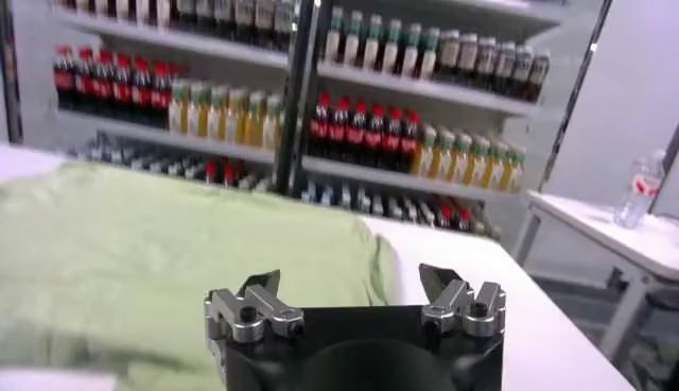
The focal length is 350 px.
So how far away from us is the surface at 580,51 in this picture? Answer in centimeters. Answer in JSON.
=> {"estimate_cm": 119.7}
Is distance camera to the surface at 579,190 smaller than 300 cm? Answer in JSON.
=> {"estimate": true}
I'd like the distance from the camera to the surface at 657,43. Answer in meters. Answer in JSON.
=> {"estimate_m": 1.793}
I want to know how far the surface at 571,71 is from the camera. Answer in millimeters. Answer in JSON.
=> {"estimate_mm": 1225}
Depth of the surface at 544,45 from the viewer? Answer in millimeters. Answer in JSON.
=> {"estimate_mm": 1322}
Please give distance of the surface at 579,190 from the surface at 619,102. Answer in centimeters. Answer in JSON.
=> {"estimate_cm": 52.4}
